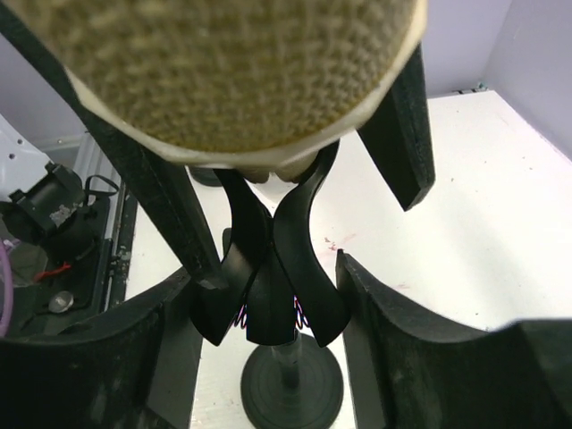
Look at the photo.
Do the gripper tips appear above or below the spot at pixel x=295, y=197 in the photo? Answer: In the photo, the gripper tips are below the spot at pixel x=295, y=197.
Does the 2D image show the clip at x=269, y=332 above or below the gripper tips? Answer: The clip at x=269, y=332 appears below the gripper tips in the 2D image.
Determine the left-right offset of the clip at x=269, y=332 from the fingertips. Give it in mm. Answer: Left: 1 millimetre.
